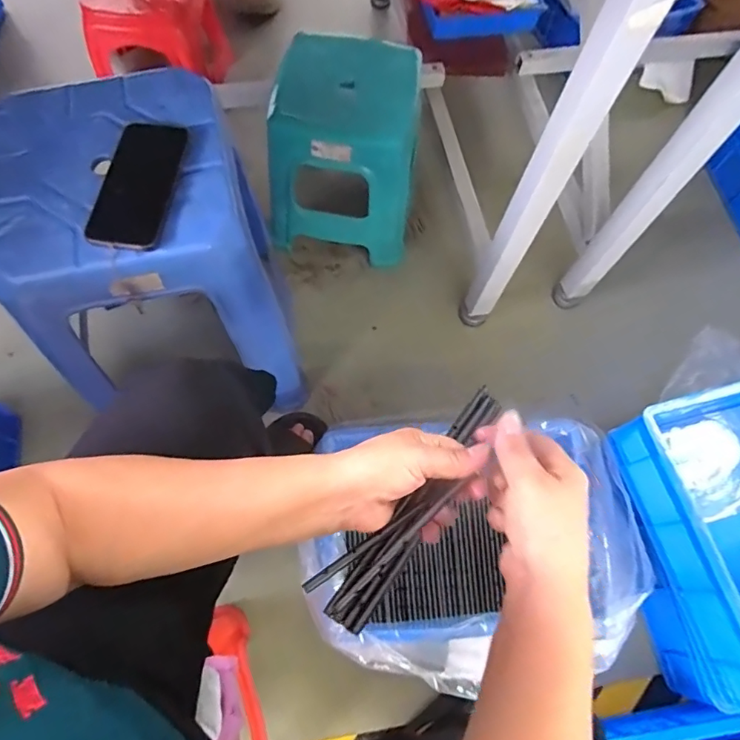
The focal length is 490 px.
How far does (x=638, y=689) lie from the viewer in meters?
0.754

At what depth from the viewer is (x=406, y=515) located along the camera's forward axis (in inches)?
14.94

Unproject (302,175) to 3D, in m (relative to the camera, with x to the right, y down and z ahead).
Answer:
(-0.136, -0.367, 0.969)

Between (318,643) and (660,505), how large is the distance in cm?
55.7

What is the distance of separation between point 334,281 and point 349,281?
0.106ft

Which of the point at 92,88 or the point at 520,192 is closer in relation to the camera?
the point at 92,88

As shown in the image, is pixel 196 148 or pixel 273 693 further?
pixel 273 693

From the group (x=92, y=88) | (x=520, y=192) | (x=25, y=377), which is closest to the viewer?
(x=92, y=88)

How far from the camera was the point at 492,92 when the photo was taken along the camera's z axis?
110.8 cm

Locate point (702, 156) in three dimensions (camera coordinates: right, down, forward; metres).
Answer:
(0.426, -0.271, 0.694)

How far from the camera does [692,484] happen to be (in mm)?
775

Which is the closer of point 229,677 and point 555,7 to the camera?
point 229,677

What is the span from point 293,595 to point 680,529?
58.3 cm

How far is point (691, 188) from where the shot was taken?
1209 mm

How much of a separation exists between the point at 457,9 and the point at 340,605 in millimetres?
1127

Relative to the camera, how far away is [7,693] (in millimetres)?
199

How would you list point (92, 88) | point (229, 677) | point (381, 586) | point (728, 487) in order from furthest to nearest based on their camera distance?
point (728, 487)
point (92, 88)
point (229, 677)
point (381, 586)

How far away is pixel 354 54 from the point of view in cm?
87.3

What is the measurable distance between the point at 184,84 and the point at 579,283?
716mm

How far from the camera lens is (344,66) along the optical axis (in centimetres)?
87.1

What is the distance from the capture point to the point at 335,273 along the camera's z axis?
1.032 meters

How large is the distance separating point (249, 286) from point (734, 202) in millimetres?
1096

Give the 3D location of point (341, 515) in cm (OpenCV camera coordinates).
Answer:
(-2.2, 10.8, 34.8)
